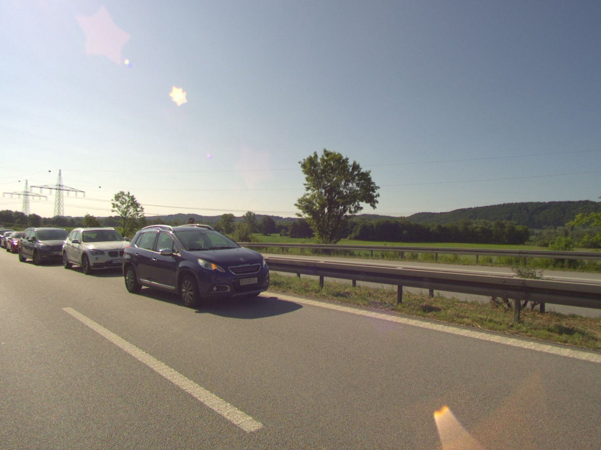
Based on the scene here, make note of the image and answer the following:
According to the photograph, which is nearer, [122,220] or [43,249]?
[43,249]

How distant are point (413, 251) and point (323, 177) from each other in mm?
15704

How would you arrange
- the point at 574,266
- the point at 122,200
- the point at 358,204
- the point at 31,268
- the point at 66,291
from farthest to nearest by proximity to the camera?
the point at 122,200, the point at 358,204, the point at 574,266, the point at 31,268, the point at 66,291

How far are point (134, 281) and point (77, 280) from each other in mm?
4010

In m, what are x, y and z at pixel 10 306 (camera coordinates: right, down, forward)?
(-5.71, 1.57, 7.29)

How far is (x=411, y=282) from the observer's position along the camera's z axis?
6.94 m

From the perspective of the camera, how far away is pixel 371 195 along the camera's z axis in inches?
1233

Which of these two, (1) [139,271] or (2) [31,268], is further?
(2) [31,268]

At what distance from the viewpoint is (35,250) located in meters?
16.5

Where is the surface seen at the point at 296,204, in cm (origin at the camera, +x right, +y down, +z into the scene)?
(-38, -165, 3231)

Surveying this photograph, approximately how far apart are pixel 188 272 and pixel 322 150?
2678 cm

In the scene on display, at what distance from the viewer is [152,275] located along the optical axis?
26.5ft

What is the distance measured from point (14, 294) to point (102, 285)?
1.99 metres

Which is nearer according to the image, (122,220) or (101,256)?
(101,256)

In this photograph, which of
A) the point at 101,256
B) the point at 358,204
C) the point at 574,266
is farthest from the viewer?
the point at 358,204

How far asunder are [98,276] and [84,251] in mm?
1108

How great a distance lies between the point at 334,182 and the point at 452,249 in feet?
43.3

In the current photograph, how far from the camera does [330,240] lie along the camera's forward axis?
32817 millimetres

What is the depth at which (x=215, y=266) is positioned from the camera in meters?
7.07

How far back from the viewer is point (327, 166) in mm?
31408

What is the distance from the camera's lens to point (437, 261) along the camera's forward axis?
20480 millimetres

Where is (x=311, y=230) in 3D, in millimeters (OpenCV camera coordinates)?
(916, 440, 34277)

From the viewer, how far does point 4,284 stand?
10313mm
